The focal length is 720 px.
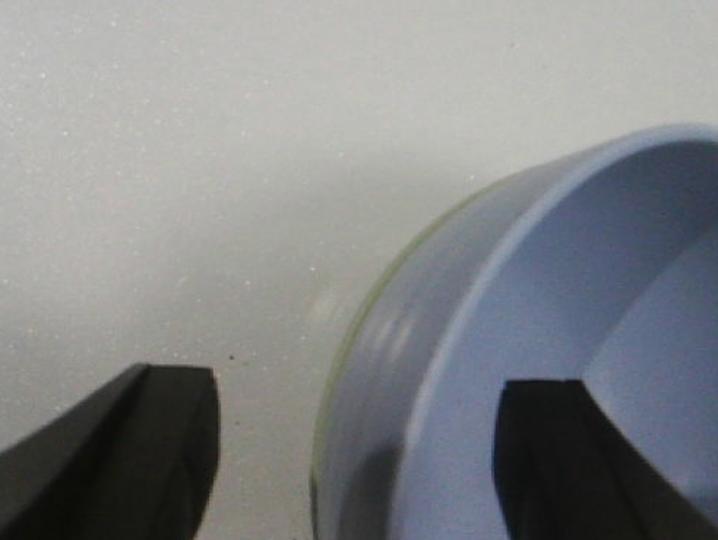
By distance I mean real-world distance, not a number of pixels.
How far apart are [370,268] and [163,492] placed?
12.0 cm

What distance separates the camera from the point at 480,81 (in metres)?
0.207

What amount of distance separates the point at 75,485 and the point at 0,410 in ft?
0.400

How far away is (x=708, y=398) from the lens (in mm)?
189

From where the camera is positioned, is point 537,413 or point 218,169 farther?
point 218,169

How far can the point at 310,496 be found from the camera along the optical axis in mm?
195

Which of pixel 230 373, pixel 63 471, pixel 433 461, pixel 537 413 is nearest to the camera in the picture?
pixel 63 471

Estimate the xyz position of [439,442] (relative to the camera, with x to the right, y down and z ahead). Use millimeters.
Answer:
(19, 42, 173)

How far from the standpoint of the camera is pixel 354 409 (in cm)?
12.3

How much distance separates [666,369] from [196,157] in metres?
0.138

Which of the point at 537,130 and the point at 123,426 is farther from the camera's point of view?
the point at 537,130

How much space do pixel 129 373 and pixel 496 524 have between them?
0.107 meters

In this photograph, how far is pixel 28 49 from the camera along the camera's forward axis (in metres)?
0.193

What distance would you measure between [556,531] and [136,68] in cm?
16.4

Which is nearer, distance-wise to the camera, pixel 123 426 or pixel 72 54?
pixel 123 426

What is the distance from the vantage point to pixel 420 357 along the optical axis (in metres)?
0.104

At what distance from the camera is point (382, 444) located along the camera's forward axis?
103 mm

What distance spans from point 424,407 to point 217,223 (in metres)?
0.113

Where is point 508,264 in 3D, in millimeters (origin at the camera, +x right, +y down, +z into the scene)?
(36, -1, 170)

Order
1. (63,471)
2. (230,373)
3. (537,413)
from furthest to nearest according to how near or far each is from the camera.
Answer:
(230,373)
(537,413)
(63,471)

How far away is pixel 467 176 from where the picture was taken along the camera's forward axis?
20.5 cm

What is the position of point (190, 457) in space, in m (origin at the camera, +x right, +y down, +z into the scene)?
(-0.023, 0.025, 0.097)

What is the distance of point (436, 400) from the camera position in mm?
171
